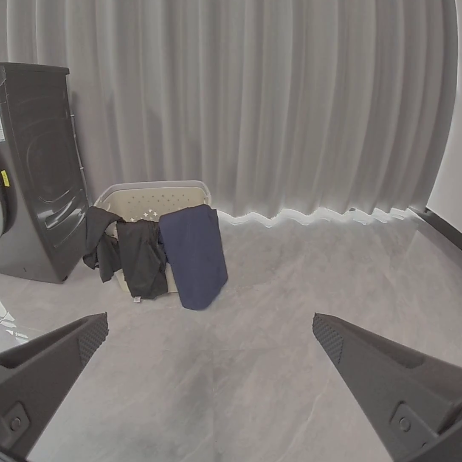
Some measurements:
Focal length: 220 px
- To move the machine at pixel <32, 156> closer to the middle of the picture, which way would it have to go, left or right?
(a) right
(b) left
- (a)
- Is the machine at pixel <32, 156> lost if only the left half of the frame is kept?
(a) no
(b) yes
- (a)
